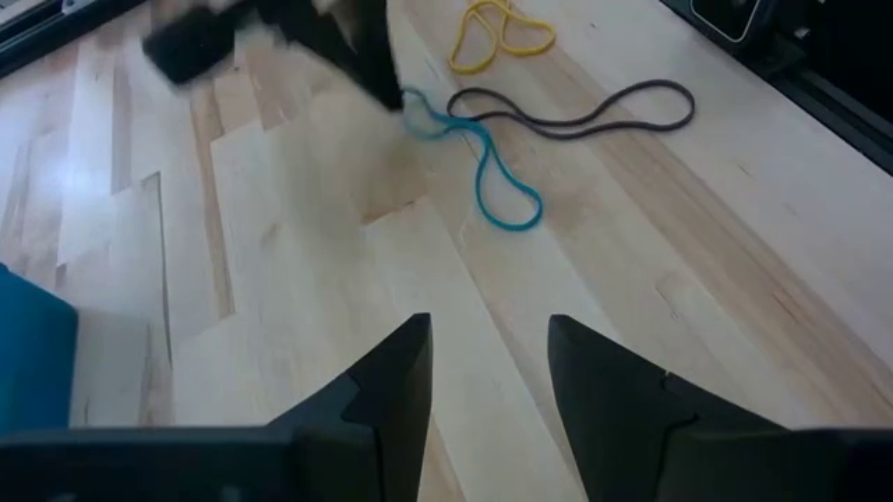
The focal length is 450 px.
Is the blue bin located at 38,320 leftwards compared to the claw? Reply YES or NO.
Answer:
YES
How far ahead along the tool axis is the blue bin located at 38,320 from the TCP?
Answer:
Around 139 mm forward.
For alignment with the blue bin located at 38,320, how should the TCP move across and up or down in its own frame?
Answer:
Move the gripper 256 mm left and 72 mm down.
